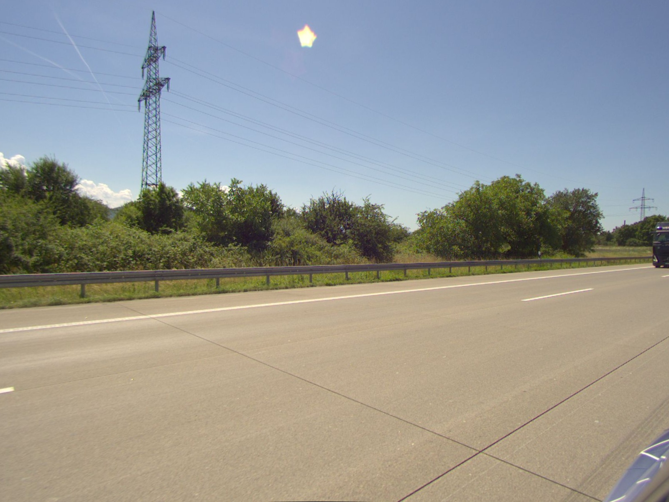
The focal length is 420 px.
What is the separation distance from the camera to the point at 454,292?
44.9 feet

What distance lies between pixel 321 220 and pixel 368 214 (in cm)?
388

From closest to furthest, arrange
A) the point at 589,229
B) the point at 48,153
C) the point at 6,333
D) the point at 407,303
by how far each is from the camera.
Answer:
the point at 6,333 → the point at 407,303 → the point at 48,153 → the point at 589,229

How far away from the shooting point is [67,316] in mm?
8395

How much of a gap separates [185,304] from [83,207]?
24.5 meters

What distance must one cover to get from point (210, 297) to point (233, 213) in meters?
14.9

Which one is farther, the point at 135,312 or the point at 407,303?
the point at 407,303

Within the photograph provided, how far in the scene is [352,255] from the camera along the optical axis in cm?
2919

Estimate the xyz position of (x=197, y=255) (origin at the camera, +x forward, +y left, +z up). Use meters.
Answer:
(21.66, 7.20, -0.21)

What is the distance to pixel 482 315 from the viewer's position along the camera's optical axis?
30.0 ft

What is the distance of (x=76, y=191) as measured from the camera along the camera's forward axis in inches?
1167

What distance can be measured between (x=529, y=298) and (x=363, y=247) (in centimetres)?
2066

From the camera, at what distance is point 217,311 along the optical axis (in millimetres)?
9359

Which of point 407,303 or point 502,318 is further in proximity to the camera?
point 407,303

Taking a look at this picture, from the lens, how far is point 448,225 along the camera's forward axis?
1525 inches

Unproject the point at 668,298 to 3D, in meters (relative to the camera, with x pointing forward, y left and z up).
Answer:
(12.56, -9.81, -1.33)

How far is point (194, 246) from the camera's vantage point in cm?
2264

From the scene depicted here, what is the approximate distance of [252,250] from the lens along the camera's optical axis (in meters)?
24.5

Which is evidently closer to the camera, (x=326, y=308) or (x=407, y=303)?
(x=326, y=308)

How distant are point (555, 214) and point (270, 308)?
165 feet

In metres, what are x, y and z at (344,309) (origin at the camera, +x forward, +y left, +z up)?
(9.75, -0.24, -1.31)

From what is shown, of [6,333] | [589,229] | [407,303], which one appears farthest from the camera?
[589,229]

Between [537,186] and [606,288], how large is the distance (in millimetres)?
37135
